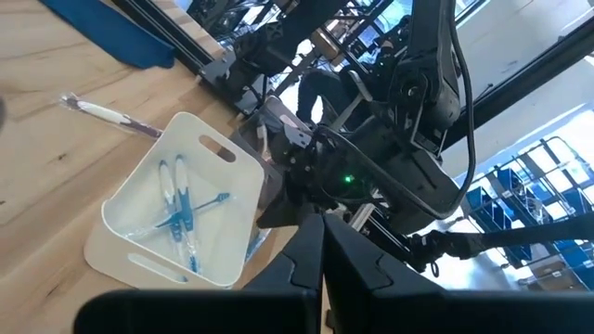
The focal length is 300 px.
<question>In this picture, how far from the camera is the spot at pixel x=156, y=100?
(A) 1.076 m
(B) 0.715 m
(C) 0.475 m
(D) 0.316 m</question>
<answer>C</answer>
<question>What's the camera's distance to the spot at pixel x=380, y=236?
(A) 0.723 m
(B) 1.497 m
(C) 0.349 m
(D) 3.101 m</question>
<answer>A</answer>
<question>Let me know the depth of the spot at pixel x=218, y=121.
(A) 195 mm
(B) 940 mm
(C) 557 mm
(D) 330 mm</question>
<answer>C</answer>
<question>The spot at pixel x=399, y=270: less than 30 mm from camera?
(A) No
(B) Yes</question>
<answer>A</answer>
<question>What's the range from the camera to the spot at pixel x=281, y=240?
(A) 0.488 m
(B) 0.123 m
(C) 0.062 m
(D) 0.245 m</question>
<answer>A</answer>
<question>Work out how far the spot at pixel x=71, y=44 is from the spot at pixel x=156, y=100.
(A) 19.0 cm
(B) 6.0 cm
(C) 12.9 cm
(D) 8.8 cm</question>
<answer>C</answer>
